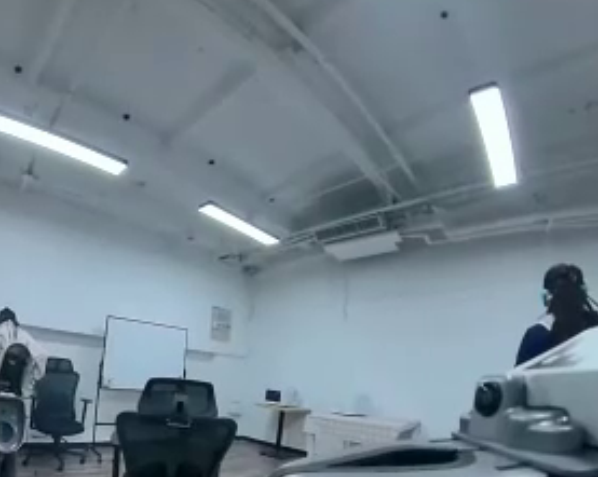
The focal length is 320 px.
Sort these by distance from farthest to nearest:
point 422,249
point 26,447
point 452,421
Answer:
1. point 422,249
2. point 452,421
3. point 26,447

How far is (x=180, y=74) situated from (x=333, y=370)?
12.457ft

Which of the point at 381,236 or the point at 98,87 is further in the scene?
the point at 381,236

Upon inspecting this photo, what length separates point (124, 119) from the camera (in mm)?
2738

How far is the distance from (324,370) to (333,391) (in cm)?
32.1

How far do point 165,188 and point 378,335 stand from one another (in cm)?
320.1

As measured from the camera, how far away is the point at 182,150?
130.60 inches

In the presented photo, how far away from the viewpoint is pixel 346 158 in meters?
3.688

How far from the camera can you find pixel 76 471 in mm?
1820

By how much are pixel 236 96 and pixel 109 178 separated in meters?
1.738

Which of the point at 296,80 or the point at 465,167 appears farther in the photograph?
the point at 465,167

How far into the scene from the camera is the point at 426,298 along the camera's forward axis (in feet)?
13.459

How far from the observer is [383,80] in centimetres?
286.4

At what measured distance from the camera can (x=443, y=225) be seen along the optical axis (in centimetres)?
372.8

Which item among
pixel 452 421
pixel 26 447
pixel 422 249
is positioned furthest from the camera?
pixel 422 249

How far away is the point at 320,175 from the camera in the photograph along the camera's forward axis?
12.924 ft

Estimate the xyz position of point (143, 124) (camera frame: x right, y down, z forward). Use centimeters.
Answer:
(-136.3, -114.9, 288.9)

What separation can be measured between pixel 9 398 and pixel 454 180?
16.031 feet

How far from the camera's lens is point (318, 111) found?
9.285 ft

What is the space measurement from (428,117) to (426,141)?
0.325m

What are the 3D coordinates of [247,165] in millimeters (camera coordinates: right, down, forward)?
(-536, -812, 3671)

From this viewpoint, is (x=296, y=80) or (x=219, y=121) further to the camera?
(x=219, y=121)

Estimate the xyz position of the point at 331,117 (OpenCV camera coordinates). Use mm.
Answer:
(294, -1013, 2915)
